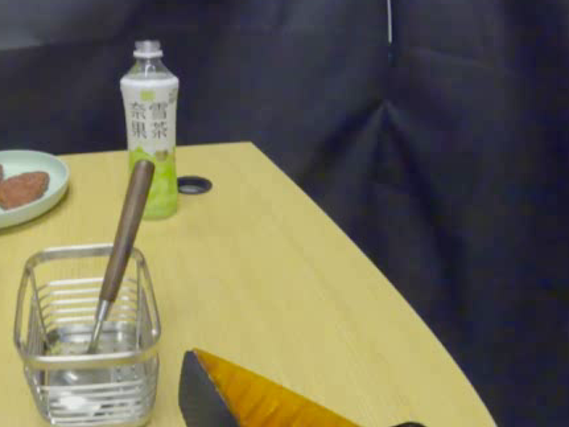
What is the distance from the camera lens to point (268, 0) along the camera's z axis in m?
0.704

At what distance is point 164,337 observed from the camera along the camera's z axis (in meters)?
0.295

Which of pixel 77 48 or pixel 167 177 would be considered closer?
pixel 167 177

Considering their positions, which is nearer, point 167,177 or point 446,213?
point 167,177

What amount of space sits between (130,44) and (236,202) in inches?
14.93

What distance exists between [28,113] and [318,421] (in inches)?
28.21

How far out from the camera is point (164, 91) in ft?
1.274

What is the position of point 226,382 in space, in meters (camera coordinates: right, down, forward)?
(-0.013, 0.060, 0.125)

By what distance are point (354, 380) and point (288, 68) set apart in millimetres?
667

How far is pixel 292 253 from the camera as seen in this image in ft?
1.438

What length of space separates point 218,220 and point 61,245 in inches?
7.03

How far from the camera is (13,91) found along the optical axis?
0.578 m

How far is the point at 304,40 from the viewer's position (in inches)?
30.24

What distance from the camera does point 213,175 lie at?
61.2 centimetres

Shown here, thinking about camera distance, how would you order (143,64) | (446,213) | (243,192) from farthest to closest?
1. (446,213)
2. (243,192)
3. (143,64)

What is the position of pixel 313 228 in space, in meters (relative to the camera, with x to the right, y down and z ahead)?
(0.035, 0.019, 0.495)

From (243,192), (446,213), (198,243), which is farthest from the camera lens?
(446,213)

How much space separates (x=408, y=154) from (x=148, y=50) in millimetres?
642

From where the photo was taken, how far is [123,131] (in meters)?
0.706

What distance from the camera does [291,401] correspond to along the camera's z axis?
11.8 centimetres

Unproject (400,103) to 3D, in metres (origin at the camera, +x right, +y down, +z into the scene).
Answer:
(0.270, -0.248, 0.863)

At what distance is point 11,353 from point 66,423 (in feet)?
0.309

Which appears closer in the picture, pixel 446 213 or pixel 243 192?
pixel 243 192
